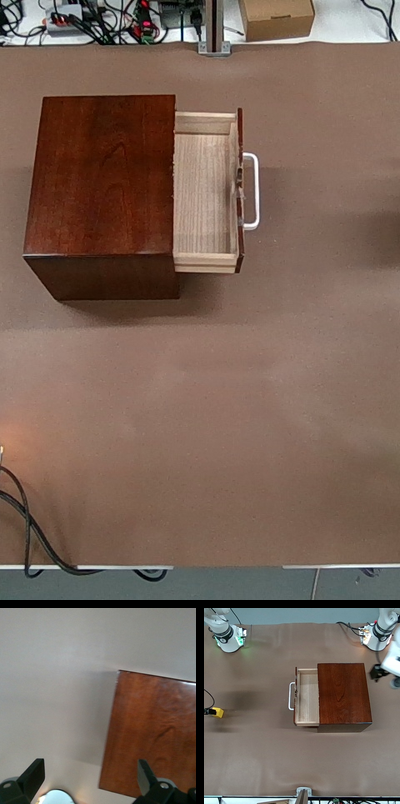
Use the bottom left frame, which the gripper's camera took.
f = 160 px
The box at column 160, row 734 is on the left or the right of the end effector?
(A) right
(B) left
A

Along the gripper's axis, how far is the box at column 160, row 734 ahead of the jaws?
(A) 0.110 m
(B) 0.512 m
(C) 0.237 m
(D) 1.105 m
C

